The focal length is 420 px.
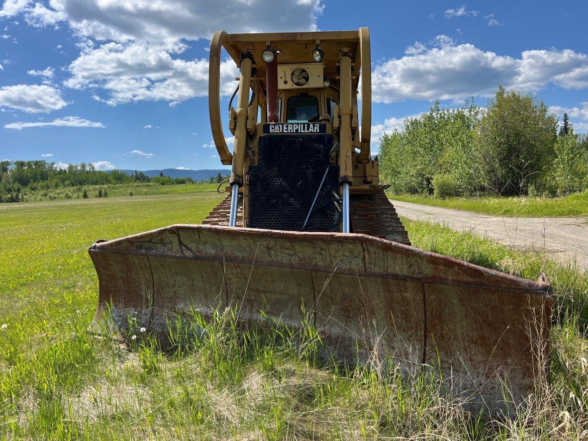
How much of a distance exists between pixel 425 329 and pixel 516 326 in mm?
534

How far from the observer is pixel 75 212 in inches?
1375

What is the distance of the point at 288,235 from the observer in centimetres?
282

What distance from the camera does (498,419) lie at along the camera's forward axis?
250 centimetres

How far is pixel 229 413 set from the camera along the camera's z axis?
2.48m

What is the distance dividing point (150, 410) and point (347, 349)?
1.34 m

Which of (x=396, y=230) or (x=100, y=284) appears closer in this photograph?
(x=100, y=284)

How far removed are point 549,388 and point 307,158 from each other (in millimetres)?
3366

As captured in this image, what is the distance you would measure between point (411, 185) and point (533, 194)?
19661 millimetres

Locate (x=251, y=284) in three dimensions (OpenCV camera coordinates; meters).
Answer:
(-0.33, 0.50, 3.32)

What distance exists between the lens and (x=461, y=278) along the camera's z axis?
244cm

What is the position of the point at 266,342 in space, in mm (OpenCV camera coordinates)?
(-206, 916, 3202)

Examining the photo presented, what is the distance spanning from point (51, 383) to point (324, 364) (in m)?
1.88

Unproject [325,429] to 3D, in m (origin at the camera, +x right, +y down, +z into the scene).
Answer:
(0.17, 1.15, 2.36)

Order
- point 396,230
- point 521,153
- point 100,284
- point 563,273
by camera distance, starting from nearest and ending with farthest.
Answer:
point 100,284
point 563,273
point 396,230
point 521,153

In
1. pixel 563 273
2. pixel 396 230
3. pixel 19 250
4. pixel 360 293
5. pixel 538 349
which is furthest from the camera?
pixel 19 250

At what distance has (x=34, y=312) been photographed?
512cm

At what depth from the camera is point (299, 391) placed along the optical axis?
2663 millimetres

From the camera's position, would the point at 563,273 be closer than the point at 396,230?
Yes

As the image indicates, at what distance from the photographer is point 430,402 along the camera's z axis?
242 cm

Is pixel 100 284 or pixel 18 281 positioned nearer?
pixel 100 284

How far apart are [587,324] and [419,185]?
37345 millimetres

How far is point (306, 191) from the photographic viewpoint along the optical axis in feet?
16.2
